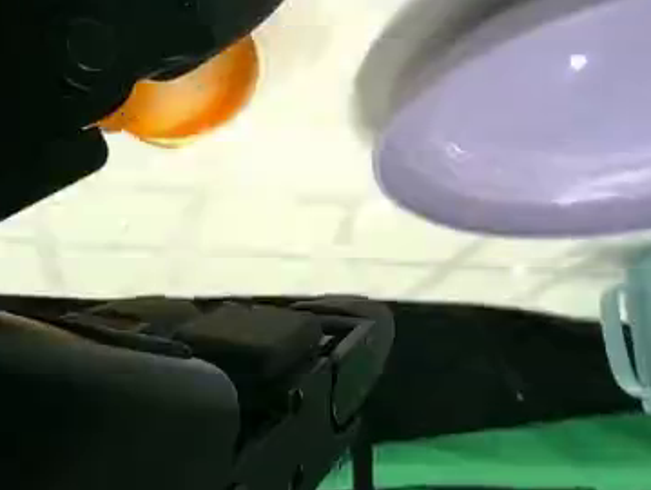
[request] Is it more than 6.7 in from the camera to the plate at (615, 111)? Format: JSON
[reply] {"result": true}
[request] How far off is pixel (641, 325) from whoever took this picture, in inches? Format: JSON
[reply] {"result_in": 18.4}
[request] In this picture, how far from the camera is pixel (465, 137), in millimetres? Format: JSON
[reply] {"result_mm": 314}
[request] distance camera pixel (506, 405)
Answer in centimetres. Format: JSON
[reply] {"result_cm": 96.4}
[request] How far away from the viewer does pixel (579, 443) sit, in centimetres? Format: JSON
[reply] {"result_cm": 97.3}
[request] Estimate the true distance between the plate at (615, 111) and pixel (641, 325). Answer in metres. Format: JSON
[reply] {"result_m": 0.209}
